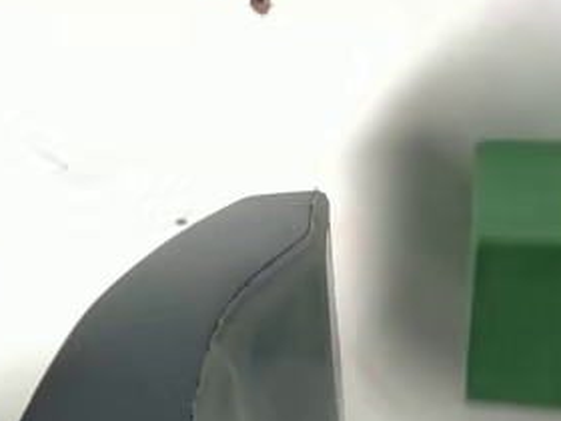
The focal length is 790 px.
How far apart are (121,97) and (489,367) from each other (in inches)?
4.02

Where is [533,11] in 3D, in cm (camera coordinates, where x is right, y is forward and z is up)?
(5.0, 15.5, 3.9)

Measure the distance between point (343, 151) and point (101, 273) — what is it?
7.8 centimetres

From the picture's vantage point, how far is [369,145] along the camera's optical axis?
0.177 meters

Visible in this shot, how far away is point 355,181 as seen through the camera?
183 mm

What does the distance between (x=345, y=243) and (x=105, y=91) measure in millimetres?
67

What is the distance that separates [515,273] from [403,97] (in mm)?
50

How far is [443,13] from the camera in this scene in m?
0.159

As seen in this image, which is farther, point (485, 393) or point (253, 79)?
point (253, 79)

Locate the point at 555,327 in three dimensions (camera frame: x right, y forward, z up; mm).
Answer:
(51, 142, -22)

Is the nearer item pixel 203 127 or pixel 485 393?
pixel 485 393

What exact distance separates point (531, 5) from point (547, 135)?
0.028 meters

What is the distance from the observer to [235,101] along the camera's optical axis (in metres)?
0.178

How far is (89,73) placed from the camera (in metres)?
0.183

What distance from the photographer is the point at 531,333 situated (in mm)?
144

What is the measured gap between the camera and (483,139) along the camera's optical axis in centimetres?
17.1

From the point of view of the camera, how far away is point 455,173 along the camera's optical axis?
0.176m

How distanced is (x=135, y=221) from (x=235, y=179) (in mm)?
31

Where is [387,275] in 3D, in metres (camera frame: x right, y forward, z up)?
(0.027, 0.194, -0.016)

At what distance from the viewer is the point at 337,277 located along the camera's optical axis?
0.650 ft
